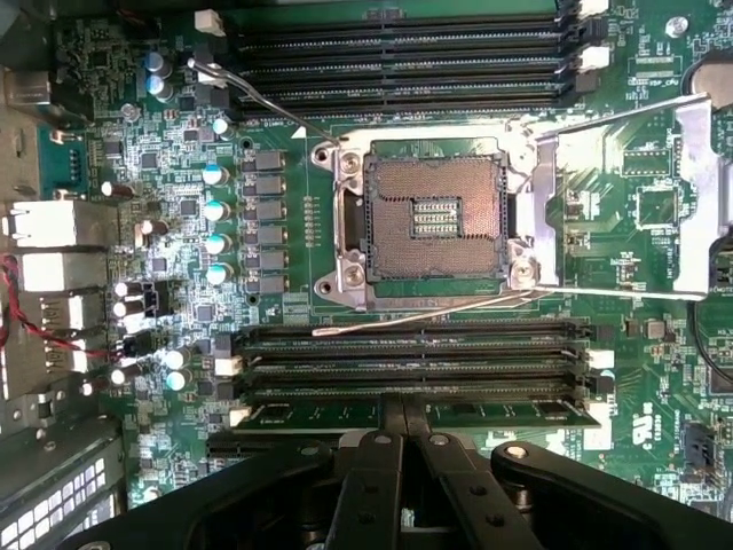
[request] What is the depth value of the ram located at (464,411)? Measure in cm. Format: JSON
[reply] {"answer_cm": 18.2}
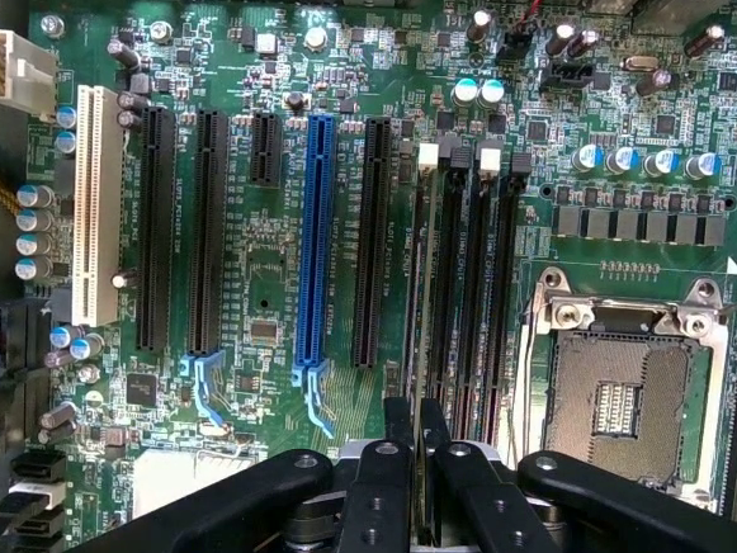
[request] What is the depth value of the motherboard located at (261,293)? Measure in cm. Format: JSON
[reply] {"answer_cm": 19.2}
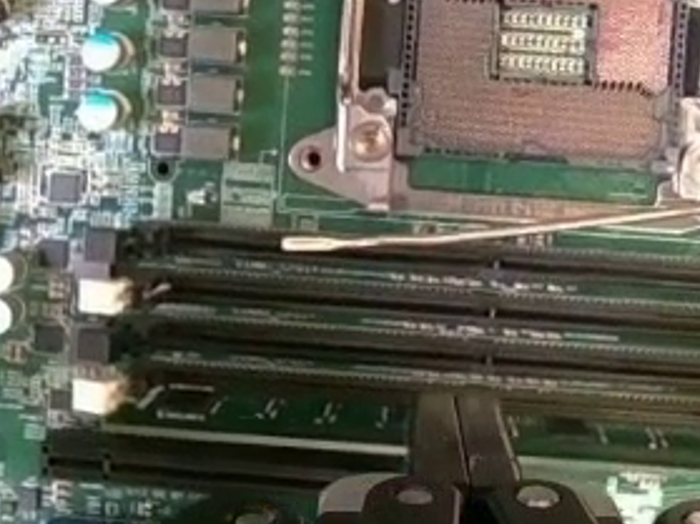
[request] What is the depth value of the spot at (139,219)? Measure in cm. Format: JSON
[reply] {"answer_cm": 21.7}
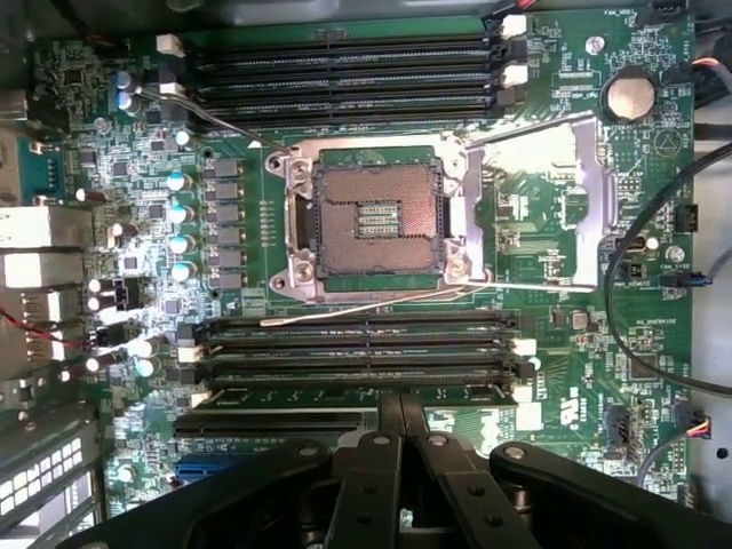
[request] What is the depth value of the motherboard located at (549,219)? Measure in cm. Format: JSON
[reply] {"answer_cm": 20.7}
